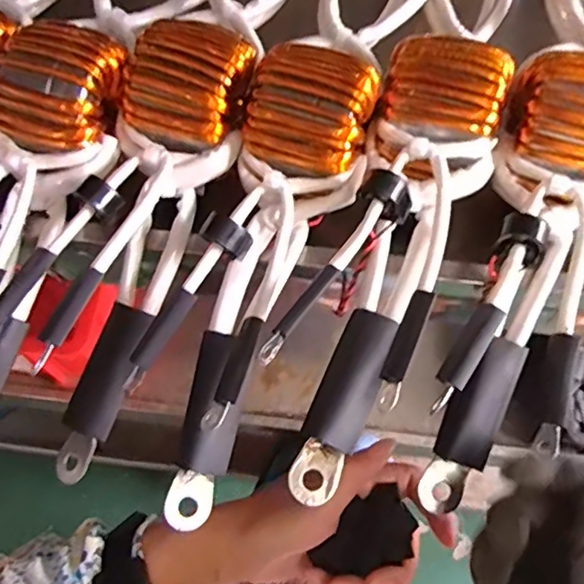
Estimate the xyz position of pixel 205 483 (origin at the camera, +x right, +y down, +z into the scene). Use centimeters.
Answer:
(-4.4, 9.8, 29.2)

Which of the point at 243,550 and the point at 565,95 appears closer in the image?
the point at 565,95

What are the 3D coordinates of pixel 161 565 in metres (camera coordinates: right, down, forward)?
(-0.078, 0.163, 0.338)

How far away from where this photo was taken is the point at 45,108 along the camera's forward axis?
0.967ft

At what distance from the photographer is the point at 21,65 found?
29.1 centimetres

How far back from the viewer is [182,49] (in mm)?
292

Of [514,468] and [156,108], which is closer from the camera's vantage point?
[514,468]

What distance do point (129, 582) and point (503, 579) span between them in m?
0.212

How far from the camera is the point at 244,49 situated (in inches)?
12.11

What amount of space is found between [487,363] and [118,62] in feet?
0.823

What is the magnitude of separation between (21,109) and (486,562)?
0.316 metres

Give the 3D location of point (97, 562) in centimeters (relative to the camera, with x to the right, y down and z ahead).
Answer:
(-11.6, 16.2, 34.0)

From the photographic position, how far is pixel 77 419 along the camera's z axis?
0.965ft

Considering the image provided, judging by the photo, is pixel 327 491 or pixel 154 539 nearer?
pixel 327 491

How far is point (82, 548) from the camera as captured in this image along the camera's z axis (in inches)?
13.42

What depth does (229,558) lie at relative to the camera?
33.0cm

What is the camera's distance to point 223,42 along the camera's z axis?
305 mm

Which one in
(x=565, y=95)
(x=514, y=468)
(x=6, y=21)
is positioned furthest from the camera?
(x=6, y=21)

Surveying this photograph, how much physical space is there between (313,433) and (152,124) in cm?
18.5

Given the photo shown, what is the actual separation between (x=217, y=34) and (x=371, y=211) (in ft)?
0.429

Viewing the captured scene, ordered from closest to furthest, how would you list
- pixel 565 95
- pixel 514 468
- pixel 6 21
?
pixel 514 468 < pixel 565 95 < pixel 6 21

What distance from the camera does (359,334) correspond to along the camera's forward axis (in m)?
0.288

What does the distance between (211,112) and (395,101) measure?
3.77 inches
